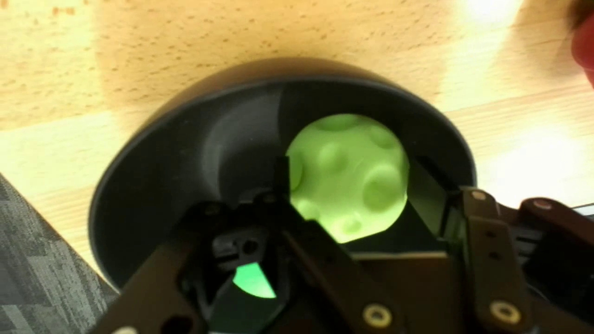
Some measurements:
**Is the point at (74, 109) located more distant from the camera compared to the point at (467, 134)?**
no

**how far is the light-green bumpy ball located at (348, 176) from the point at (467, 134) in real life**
Close to 4.2 inches.

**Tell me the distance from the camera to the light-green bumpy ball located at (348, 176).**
Close to 5.9 inches.

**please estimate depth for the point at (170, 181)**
7.0 inches.

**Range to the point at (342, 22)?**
The camera is 6.2 inches from the point at (342, 22).

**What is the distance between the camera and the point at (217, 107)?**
6.8 inches.

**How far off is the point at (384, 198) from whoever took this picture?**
It's about 6.1 inches away.

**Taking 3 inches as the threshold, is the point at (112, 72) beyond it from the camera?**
yes

